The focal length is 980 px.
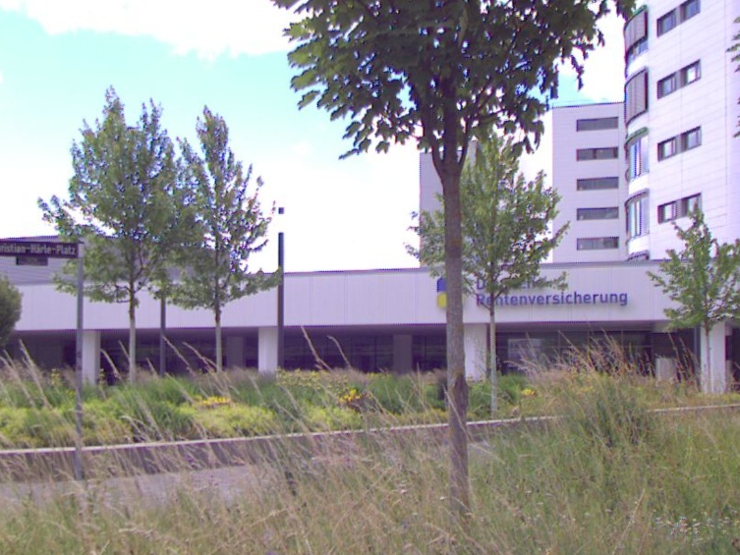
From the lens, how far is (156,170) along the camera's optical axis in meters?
20.3

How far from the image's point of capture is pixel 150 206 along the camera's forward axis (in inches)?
784

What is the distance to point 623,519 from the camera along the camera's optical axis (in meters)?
7.18

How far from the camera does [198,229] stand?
19859 mm

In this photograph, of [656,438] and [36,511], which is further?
[656,438]

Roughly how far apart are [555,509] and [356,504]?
135 centimetres

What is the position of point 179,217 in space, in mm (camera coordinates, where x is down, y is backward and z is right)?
(-1207, -20282, -4010)

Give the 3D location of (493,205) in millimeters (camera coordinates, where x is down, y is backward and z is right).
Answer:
(-1427, -20922, 2525)

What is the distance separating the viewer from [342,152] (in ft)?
20.8

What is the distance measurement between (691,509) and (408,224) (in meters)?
14.9

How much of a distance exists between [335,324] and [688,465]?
133ft

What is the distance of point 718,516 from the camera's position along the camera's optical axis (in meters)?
6.18

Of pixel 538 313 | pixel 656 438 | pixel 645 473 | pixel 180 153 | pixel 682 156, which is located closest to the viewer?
pixel 645 473

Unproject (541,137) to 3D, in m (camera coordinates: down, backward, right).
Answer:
(-0.80, -6.03, 1.01)

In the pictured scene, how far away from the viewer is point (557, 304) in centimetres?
4278

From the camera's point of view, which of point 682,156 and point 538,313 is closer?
point 538,313

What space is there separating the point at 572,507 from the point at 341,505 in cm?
154

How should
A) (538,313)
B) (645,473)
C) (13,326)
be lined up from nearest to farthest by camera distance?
(645,473)
(538,313)
(13,326)

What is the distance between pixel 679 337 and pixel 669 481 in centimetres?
3768

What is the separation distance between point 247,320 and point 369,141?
3986cm

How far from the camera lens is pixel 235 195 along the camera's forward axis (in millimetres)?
23009

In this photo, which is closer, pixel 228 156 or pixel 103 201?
pixel 103 201

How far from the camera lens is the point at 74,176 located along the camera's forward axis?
21195mm
